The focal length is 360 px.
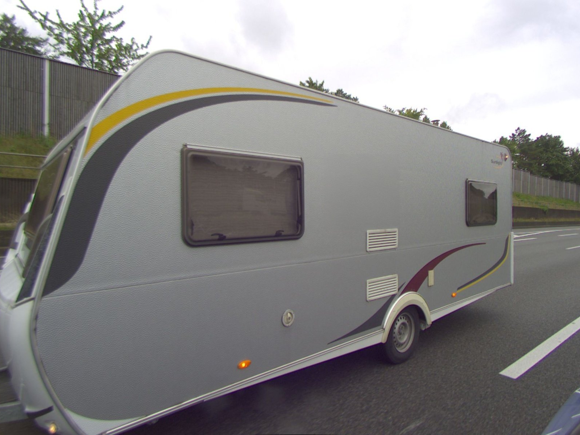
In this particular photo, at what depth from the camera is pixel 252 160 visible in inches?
96.5

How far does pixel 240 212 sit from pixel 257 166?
338mm

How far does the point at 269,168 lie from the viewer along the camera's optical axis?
8.22ft

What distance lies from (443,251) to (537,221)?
56.5 meters

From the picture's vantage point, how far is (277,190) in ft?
8.31

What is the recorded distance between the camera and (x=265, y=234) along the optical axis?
2506 millimetres

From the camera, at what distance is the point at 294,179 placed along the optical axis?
8.69ft

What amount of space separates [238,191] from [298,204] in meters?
0.61

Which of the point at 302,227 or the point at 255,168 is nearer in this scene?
the point at 255,168

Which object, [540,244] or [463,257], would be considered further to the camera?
[540,244]

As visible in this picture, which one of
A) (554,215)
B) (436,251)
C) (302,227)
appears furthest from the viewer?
(554,215)

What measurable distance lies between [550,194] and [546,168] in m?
5.83

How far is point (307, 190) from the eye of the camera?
289 cm

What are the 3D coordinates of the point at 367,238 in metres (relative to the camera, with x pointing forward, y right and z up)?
(3.20, 0.69, -0.18)

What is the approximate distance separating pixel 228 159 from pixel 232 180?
0.13 metres

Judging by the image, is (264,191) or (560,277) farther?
(560,277)

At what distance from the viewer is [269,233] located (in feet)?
8.28

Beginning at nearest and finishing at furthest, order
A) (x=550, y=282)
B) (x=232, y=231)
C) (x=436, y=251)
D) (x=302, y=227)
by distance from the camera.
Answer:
(x=232, y=231) → (x=302, y=227) → (x=436, y=251) → (x=550, y=282)

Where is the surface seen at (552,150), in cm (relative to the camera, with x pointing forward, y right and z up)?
(7752, 5742, 1415)

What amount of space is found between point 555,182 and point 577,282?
85.6 metres

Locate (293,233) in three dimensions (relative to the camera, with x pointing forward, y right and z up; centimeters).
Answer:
(271, 3, -12)

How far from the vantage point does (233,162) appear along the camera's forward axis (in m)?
2.34

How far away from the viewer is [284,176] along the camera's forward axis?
2.57 m
